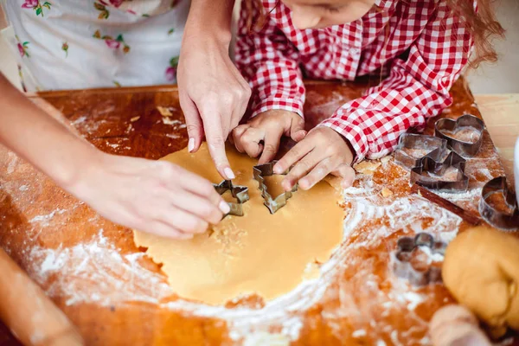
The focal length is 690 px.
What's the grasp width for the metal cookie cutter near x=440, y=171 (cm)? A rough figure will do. Roughly 6 cm.
